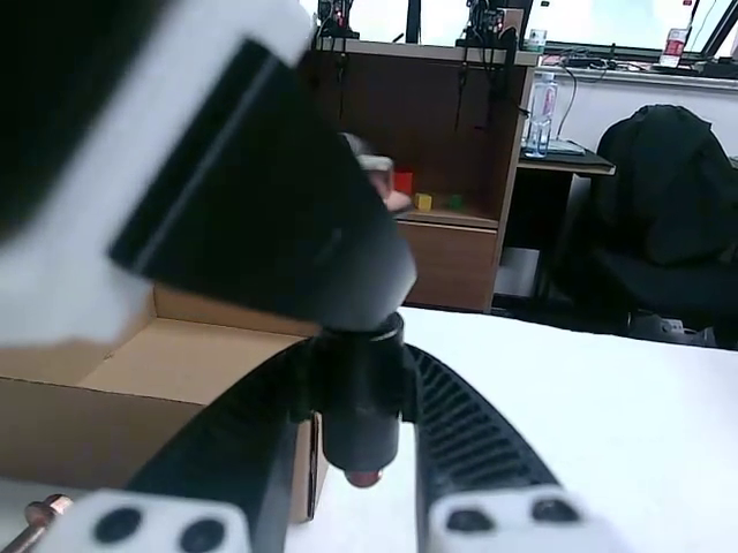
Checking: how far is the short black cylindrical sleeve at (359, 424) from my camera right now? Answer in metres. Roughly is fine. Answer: 0.12 m
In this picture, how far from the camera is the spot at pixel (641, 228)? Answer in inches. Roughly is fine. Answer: 65 in
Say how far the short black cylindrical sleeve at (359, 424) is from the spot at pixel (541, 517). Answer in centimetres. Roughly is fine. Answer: 5 cm
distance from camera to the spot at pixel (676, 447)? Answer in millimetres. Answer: 284 mm
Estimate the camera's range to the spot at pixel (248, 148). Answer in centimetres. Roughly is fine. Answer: 6 cm
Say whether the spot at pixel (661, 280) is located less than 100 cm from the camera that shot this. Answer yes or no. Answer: no
